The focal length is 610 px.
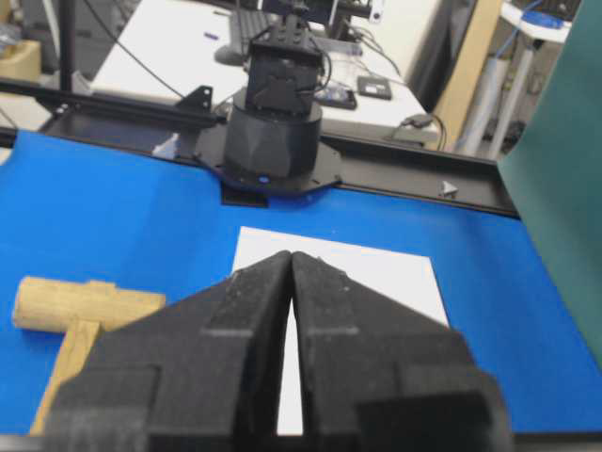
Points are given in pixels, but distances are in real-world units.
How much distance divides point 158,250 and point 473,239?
376 mm

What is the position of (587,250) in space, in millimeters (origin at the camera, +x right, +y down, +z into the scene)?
(306, 16, 644)

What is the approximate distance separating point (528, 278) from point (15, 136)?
645 mm

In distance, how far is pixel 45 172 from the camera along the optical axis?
70.7 centimetres

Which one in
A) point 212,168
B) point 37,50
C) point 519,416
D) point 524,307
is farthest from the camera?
point 37,50

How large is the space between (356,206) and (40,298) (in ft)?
1.330

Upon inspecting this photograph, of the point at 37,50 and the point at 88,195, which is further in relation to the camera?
the point at 37,50

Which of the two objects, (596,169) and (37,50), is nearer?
(596,169)

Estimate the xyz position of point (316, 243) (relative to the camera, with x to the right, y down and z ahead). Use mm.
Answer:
(21, 9, 676)

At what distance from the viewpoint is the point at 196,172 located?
766 millimetres

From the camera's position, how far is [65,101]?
2.927 ft

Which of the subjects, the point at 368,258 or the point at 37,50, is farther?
the point at 37,50

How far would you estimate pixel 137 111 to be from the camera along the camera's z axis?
0.899 metres

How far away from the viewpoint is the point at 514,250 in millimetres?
734

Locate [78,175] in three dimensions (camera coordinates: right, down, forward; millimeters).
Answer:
(-255, -69, 714)

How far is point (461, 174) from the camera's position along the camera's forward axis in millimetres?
902

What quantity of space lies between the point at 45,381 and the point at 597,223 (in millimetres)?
544

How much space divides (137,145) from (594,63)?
56.3cm

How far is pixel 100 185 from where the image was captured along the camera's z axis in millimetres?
702

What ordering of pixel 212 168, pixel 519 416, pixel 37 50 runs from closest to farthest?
1. pixel 519 416
2. pixel 212 168
3. pixel 37 50

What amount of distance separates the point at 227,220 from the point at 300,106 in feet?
0.510

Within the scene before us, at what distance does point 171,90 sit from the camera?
103.0 centimetres

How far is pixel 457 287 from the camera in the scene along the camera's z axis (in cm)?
64.7
